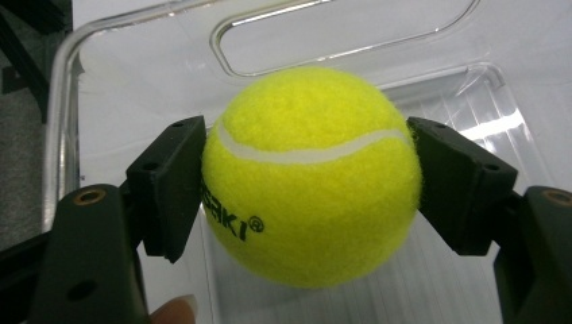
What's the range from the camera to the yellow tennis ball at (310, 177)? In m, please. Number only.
0.074
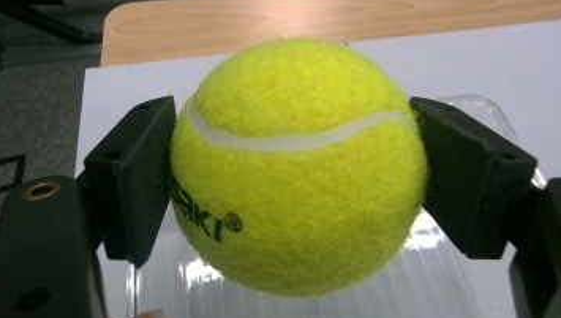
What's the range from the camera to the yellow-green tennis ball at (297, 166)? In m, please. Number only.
0.076
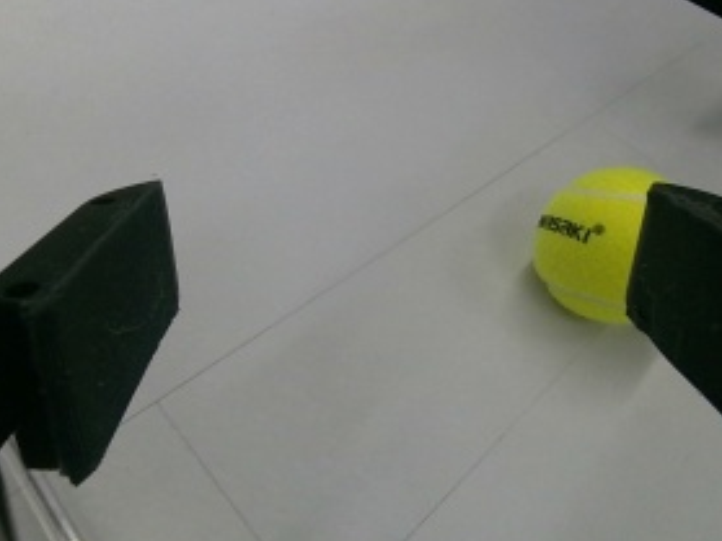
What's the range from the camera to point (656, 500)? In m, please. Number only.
0.211
